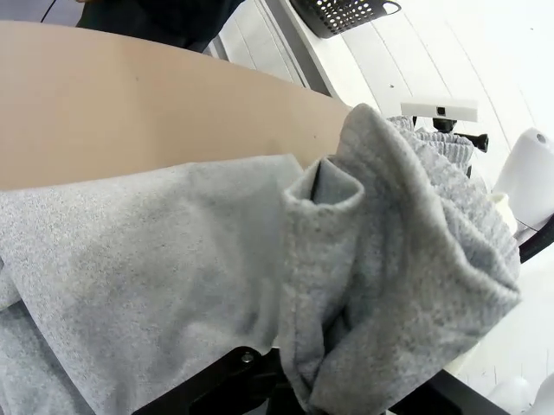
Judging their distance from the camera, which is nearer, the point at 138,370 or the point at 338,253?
the point at 338,253

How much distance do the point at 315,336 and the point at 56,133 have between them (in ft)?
0.55

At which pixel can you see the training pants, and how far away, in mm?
(174,286), 177 mm

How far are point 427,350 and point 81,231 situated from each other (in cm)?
15.9

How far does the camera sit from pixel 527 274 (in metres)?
1.27

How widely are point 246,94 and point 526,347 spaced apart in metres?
2.07

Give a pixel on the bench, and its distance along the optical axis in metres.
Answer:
(131, 104), 0.192 metres

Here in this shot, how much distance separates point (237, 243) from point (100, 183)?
0.11 metres

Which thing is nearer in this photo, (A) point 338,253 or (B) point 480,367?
(A) point 338,253

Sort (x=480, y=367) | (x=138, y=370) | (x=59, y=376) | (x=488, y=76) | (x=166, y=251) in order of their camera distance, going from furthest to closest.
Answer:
(x=480, y=367) → (x=488, y=76) → (x=166, y=251) → (x=138, y=370) → (x=59, y=376)

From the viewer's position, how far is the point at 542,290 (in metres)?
1.23

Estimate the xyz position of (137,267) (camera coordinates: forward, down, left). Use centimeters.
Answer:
(16.1, 3.1, 7.8)

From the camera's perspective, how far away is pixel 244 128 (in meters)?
0.30

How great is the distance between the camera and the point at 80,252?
13.7cm

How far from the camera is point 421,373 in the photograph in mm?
65

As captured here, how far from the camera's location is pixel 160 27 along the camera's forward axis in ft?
1.17

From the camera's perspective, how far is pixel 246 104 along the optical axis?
12.42 inches

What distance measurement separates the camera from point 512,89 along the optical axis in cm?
118.0

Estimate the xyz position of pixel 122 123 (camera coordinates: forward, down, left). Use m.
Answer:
(0.183, -0.058, 0.101)
